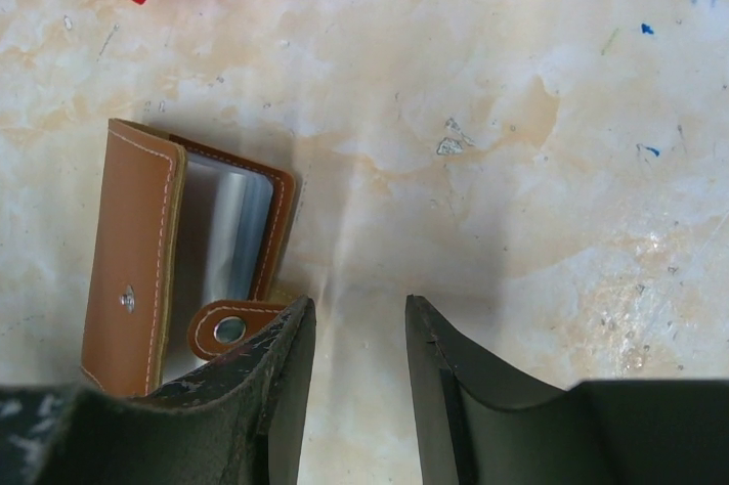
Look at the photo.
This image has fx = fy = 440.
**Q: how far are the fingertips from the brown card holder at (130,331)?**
Roughly 7.4 centimeters.

